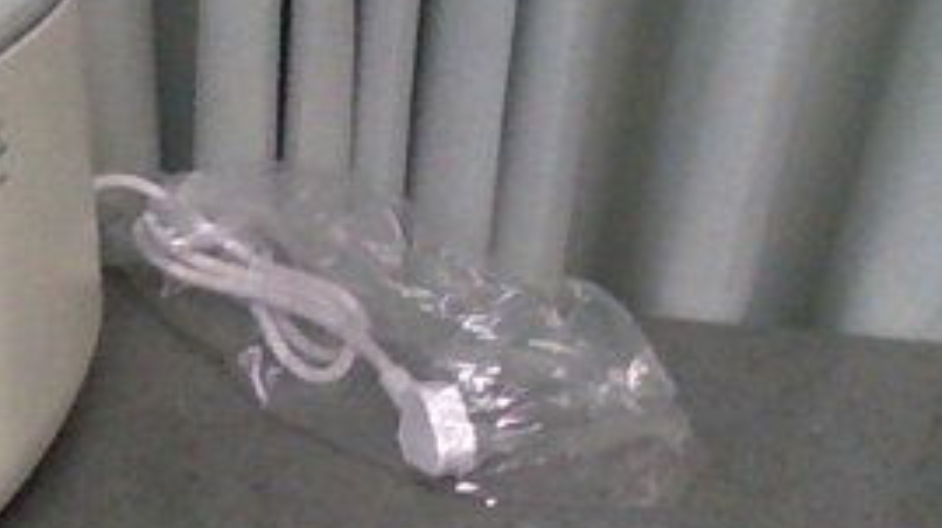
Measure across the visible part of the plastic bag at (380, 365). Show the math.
Real span ≈ 9.0 cm
Edge pixels: (345, 445), (433, 246)
Span in pixels = √((433 - 345)² + (445 - 246)²) = 218 px
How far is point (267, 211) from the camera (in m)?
0.58
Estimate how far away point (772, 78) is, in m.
0.58
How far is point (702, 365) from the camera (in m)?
0.61
